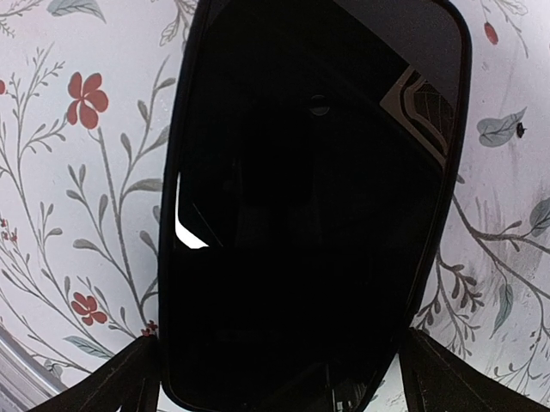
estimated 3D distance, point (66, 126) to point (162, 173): 40 millimeters
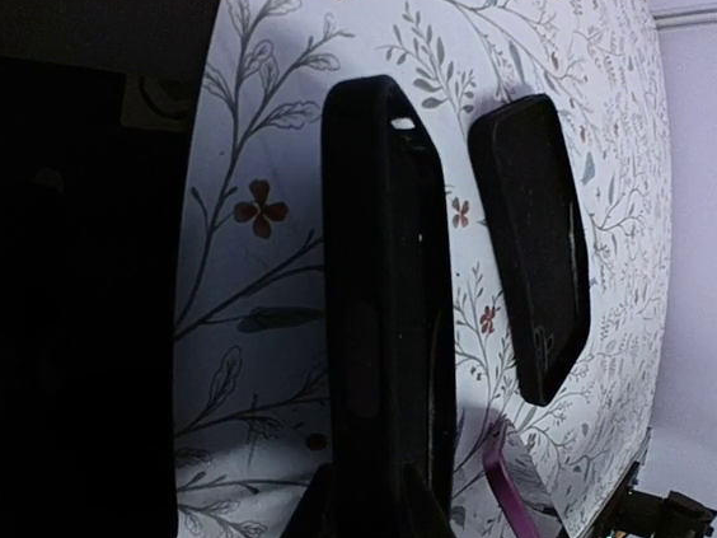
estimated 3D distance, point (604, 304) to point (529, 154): 183 millimeters
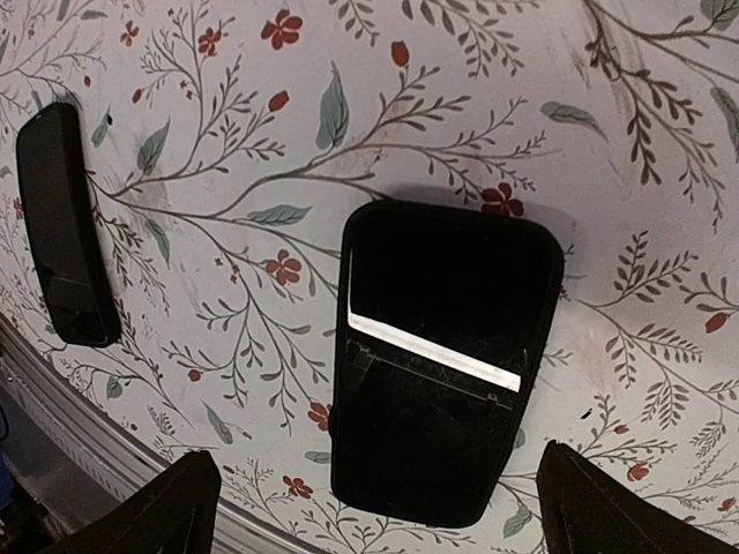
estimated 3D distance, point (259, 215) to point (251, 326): 52 millimeters
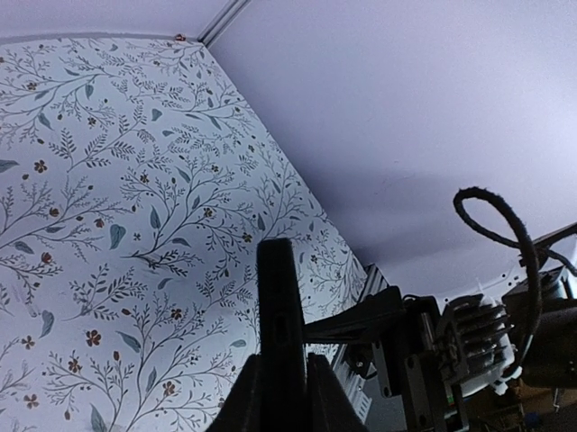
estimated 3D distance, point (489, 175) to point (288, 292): 647 millimeters
